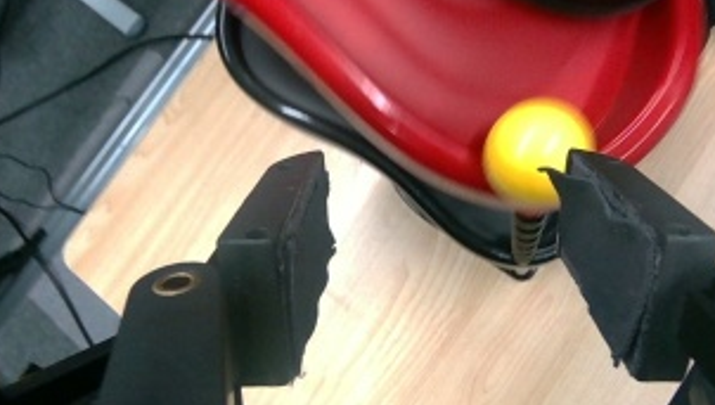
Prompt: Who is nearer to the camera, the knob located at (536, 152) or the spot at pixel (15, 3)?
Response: The knob located at (536, 152), it seems.

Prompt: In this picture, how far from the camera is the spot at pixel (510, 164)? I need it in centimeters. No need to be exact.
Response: The camera is 14 cm from the spot at pixel (510, 164).

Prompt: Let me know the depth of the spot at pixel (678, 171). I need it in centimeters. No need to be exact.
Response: The spot at pixel (678, 171) sits about 44 cm away.

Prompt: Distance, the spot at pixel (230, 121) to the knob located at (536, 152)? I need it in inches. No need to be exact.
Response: Approximately 20 in.

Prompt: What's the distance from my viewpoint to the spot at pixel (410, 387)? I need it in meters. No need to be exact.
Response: I'd say 0.47 m.

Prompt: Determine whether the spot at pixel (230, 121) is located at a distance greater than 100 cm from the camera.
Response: no

